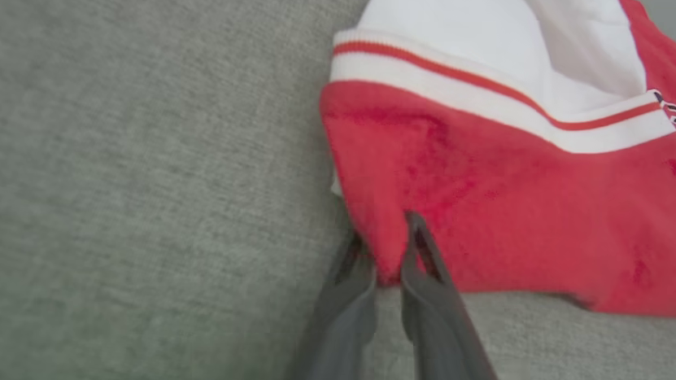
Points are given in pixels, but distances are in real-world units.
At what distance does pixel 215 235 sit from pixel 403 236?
0.043 m

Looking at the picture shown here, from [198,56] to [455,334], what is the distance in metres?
0.093

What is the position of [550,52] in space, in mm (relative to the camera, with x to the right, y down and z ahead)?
(85, -55, 149)

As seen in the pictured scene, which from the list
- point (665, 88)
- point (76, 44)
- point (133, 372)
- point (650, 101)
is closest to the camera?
point (133, 372)

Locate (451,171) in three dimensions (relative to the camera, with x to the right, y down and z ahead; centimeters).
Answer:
(3.2, -0.5, 10.9)

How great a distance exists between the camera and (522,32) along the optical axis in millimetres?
137

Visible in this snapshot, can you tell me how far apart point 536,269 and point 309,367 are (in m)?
0.079

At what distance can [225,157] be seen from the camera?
103 mm

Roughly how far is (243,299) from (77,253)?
0.033 metres

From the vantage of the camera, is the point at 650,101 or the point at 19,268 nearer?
the point at 19,268

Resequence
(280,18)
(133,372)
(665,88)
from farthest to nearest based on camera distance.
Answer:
(665,88) → (280,18) → (133,372)

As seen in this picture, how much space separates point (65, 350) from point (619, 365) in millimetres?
154

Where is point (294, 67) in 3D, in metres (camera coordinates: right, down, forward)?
(-0.012, -0.036, 0.120)

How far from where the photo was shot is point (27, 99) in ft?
0.305

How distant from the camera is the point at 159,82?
10.4 cm

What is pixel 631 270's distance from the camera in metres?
0.127

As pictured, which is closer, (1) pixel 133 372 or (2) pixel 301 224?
(1) pixel 133 372

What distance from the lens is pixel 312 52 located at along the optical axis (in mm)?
124

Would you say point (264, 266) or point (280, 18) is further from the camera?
point (280, 18)

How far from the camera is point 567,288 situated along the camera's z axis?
4.50 inches

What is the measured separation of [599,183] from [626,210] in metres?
0.015

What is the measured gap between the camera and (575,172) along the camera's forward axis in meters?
0.129

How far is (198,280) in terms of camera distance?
0.297 feet
